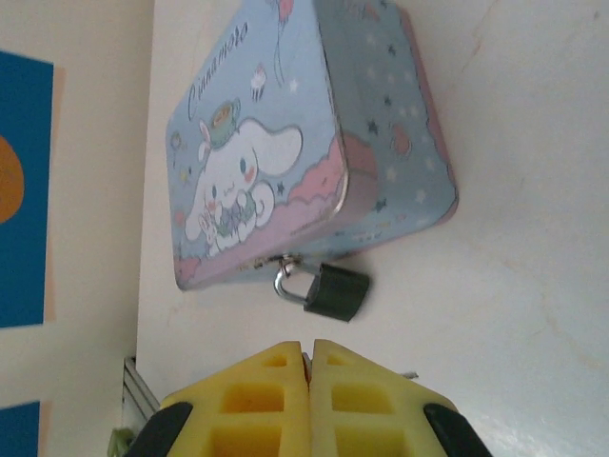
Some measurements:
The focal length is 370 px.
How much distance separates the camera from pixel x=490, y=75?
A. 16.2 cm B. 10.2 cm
A
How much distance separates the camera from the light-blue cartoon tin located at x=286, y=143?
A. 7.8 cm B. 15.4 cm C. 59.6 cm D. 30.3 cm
B
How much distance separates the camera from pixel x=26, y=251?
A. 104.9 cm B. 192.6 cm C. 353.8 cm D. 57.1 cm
D
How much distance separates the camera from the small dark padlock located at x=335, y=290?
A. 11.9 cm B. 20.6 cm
B
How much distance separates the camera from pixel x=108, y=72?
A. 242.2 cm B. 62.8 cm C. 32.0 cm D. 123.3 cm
B
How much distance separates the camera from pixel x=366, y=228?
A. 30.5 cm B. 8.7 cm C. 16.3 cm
C
